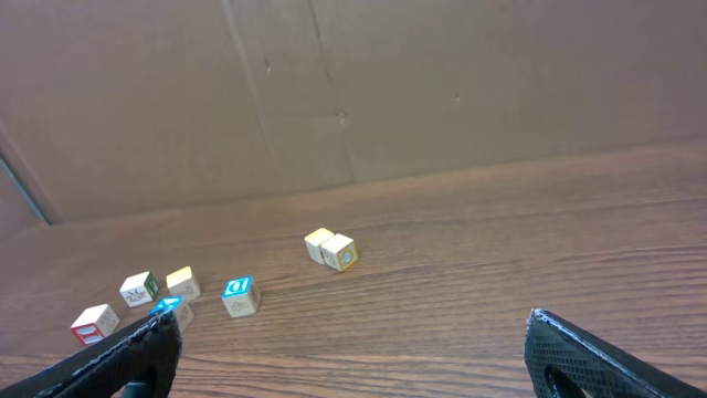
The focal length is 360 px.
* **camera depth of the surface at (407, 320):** 335 millimetres
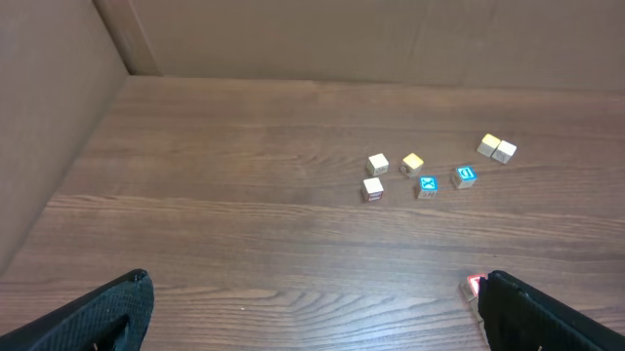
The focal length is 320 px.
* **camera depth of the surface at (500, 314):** 82 millimetres
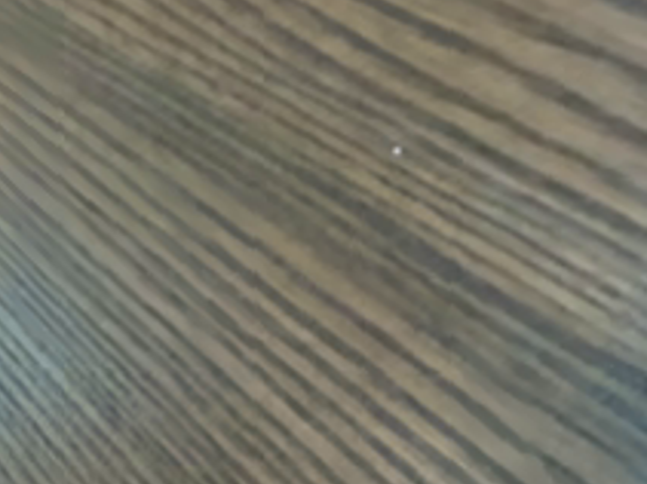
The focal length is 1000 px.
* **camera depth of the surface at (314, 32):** 151 millimetres
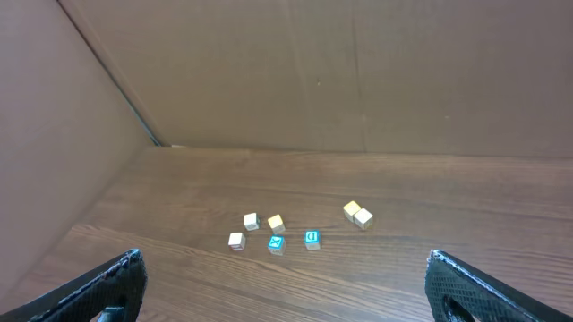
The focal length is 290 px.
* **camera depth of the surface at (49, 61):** 873 millimetres
